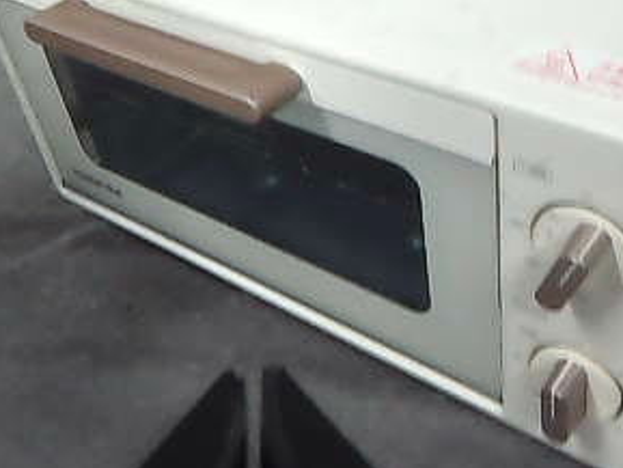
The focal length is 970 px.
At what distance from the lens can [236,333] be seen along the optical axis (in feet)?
1.718

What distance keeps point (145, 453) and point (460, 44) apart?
0.259 meters

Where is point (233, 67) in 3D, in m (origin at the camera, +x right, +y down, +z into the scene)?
(-0.030, -0.064, 0.371)

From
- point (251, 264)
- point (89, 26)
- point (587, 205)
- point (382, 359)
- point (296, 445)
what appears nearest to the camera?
point (296, 445)

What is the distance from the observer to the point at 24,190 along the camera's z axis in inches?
24.79

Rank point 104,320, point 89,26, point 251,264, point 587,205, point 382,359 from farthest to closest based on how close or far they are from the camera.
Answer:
point 104,320 → point 251,264 → point 382,359 → point 89,26 → point 587,205

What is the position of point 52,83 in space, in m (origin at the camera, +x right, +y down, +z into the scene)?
(-0.139, -0.081, 0.509)

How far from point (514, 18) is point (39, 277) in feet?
1.116

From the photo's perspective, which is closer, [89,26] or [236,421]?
[236,421]

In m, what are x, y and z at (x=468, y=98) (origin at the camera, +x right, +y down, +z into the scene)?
(0.052, -0.045, 0.323)

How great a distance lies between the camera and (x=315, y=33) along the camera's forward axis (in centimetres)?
35.7

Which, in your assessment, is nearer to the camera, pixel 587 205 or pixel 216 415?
pixel 216 415

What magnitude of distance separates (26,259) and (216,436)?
50.9 centimetres

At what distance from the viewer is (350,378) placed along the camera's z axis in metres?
0.495

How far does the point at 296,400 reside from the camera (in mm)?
110

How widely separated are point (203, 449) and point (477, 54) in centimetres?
25.8

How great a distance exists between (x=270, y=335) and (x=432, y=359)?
0.104m

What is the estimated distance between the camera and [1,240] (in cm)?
59.8

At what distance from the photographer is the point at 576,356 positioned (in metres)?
0.373

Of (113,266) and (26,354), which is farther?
(113,266)

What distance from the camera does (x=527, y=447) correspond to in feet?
1.504

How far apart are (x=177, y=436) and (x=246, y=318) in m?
0.429

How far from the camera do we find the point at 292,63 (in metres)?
0.364
